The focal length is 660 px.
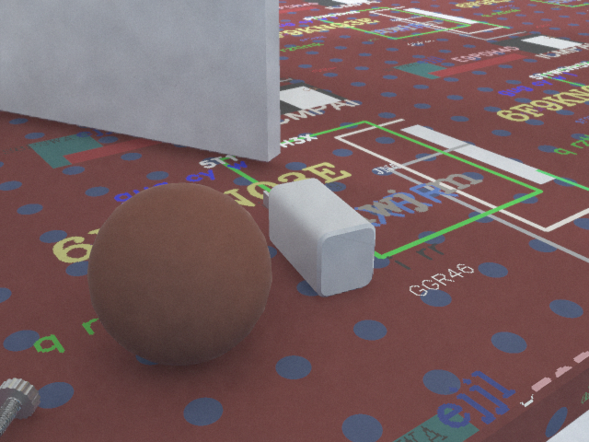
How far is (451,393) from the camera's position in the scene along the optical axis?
0.20 m

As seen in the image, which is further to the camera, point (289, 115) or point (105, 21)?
point (289, 115)

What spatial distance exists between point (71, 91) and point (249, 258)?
9.70 inches

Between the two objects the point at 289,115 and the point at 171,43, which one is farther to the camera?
the point at 289,115

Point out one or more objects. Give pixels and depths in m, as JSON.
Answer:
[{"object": "ball", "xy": [179, 273], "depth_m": 0.180}]

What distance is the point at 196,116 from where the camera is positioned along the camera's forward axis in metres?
0.36

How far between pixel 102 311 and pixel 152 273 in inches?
0.90

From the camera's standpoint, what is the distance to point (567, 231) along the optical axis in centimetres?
29.2

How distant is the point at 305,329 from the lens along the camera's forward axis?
0.23 metres

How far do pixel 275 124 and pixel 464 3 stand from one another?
0.56 metres

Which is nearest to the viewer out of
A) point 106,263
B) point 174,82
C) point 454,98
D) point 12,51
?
point 106,263

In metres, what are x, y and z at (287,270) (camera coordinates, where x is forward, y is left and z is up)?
(0.263, 0.003, -0.020)

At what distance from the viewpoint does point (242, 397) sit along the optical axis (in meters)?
0.20

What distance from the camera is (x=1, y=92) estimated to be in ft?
1.37

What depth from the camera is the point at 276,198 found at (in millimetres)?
263

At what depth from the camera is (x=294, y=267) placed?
259 mm

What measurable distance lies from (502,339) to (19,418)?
0.15m

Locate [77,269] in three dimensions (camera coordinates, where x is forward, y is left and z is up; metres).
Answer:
(0.264, 0.087, -0.019)
